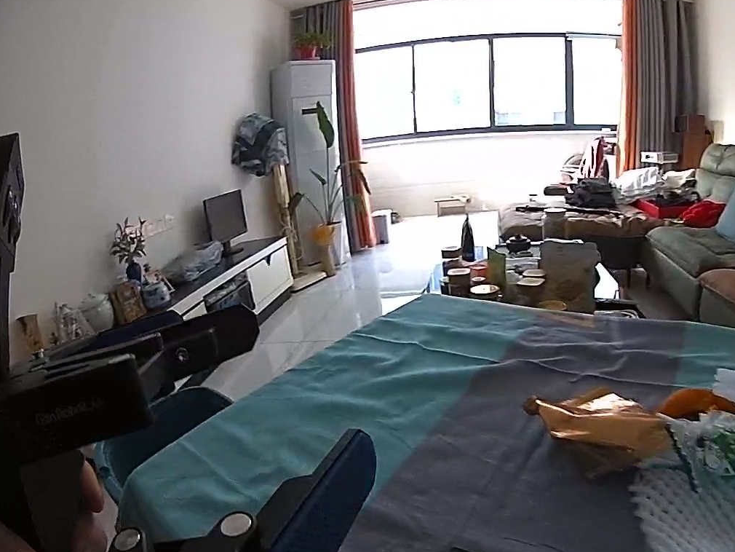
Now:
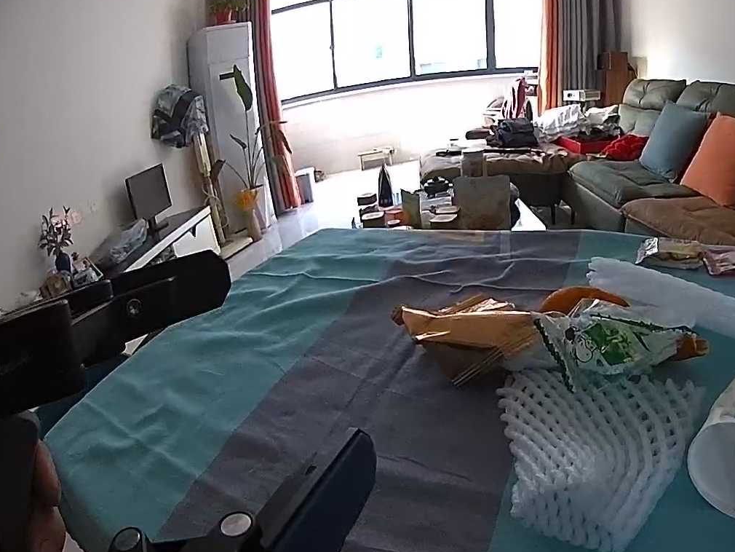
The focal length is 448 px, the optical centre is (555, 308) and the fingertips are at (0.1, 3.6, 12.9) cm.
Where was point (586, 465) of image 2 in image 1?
out of view
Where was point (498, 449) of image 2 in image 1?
[630, 540]
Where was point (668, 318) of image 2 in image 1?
out of view
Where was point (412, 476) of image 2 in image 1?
out of view
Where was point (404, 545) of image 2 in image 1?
out of view
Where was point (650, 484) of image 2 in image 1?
out of view
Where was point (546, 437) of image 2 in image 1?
[681, 534]
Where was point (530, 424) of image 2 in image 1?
[665, 522]
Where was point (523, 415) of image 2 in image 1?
[657, 513]
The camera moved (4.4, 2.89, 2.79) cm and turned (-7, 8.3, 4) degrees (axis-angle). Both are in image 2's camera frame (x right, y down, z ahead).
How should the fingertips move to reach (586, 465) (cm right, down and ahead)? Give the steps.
In image 1: out of view, so can't triangulate
Depth by eye: about 16.8 cm
Right of the camera: about 1.2 cm
Down from the camera: about 6.2 cm
Offset = (right, down, depth) - fingertips = (1.2, 6.2, 16.8) - (0.1, 3.6, 12.9) = (1.1, 2.6, 3.9) cm
Would the fingertips close on that exact spot? no
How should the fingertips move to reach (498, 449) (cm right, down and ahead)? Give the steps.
In image 1: (630, 540)
Lens distortion: too large to triangulate
Depth by eye: about 20.9 cm
Right of the camera: about -2.8 cm
Down from the camera: about 6.9 cm
Offset = (right, down, depth) - fingertips = (-2.8, 6.9, 20.9) - (0.1, 3.6, 12.9) = (-2.9, 3.3, 8.0) cm
Would the fingertips close on that exact spot? no
